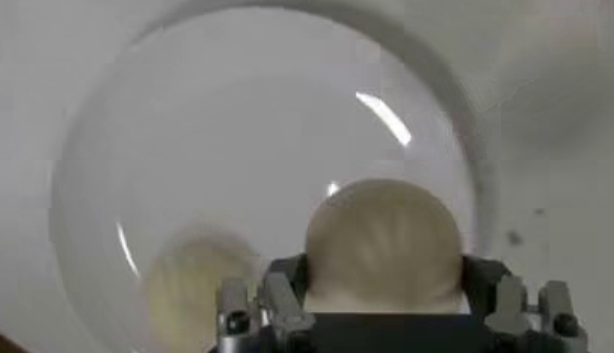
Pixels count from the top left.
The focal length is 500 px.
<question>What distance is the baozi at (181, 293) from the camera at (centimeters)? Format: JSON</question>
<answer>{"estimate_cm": 42.0}</answer>
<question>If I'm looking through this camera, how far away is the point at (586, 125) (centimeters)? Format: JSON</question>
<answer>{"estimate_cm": 37.3}</answer>
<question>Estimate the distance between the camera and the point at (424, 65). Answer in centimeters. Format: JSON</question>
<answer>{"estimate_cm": 36.9}</answer>
